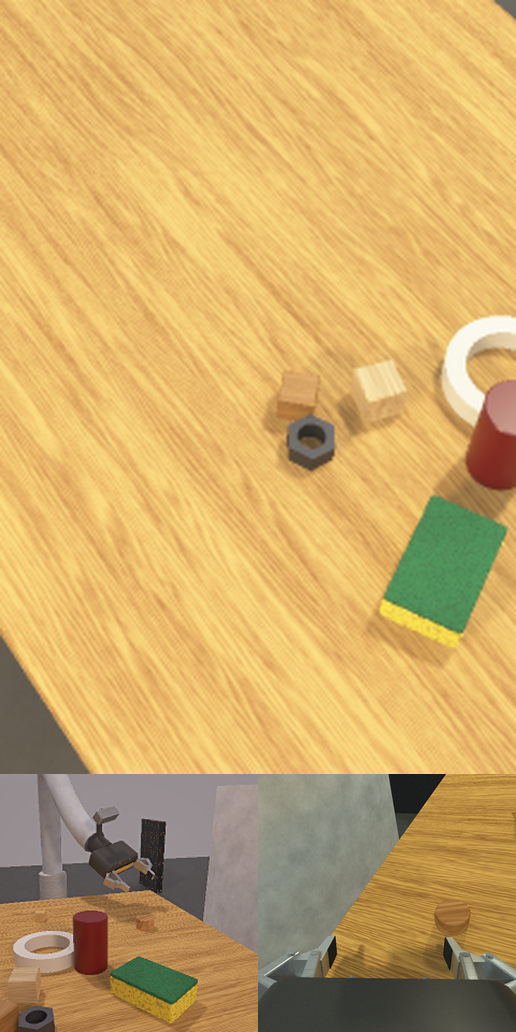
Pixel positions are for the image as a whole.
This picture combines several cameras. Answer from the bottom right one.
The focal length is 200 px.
(1) i need the depth for the spot at (282,804)
Answer in cm.
Solution: Maybe 39 cm.
(2) What's the depth of the cylinder at (452,917) in this frame, in cm?
Solution: 23 cm or so.
(3) What's the camera's distance to the spot at (321,854), in cm?
Solution: Roughly 51 cm from the viewpoint.
(4) How far into the scene is the spot at (362,1009), counting from the camera, in cm?
Solution: I'd estimate 7 cm.
